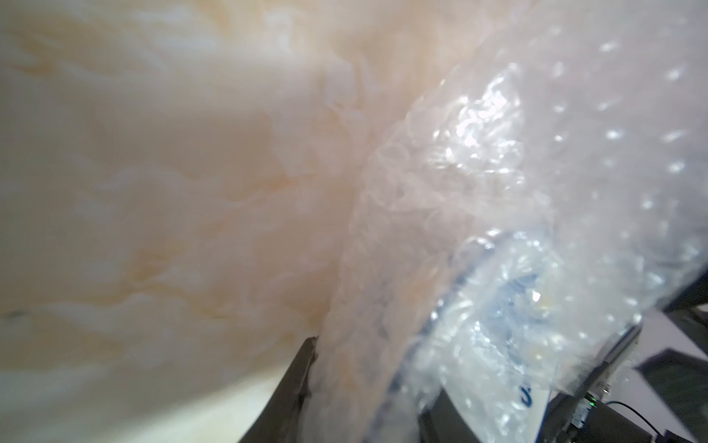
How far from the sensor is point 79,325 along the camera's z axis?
0.220 feet

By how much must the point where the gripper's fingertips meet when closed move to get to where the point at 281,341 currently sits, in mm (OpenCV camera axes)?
(-29, -3, 4)

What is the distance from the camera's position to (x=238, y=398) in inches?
3.72

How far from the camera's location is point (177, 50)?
0.214 ft

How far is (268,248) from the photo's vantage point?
8.9cm

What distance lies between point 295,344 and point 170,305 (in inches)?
1.89

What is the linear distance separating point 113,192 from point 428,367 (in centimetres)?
9.5

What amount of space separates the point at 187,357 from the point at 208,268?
30 millimetres

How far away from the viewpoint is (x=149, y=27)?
62mm

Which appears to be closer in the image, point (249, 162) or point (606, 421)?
point (249, 162)

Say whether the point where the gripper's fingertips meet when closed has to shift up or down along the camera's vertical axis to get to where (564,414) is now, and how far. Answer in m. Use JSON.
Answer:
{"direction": "down", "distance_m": 0.174}

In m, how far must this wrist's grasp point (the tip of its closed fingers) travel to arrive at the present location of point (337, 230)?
0.046

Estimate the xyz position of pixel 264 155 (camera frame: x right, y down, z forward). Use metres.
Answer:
(-0.029, -0.018, 0.081)

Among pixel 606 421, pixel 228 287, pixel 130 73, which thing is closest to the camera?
pixel 130 73

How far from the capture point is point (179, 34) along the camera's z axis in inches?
2.55

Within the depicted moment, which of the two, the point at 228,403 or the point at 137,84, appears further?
the point at 228,403

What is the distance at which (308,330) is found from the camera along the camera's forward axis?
105 mm

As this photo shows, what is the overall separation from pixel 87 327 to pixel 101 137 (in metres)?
0.049

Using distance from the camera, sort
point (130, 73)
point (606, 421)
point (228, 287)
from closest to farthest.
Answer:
point (130, 73) → point (228, 287) → point (606, 421)

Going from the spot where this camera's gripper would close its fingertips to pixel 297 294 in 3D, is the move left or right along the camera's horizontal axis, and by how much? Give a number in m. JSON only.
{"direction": "left", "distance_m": 0.023}

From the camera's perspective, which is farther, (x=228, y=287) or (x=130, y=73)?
(x=228, y=287)

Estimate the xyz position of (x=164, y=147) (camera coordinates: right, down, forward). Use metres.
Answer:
(-0.053, -0.017, 0.068)

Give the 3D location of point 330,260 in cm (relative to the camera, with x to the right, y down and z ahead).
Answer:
(-1.0, 1.8, 10.2)

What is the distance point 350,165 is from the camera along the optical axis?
9.7 cm

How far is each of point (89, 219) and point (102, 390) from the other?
0.159ft

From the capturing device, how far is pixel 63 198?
61mm

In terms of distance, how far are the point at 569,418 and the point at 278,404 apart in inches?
16.25
